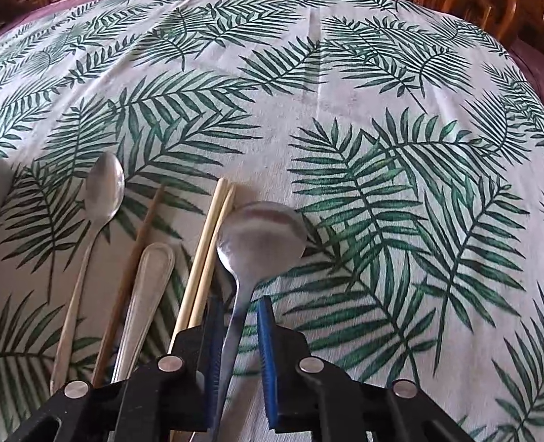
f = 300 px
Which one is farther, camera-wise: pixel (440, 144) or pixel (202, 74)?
I think pixel (202, 74).
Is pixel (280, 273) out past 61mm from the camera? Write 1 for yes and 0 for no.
1
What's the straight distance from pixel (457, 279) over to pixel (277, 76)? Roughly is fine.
Straight line: 196mm.
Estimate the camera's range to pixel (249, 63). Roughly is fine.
Somewhere near 238mm.
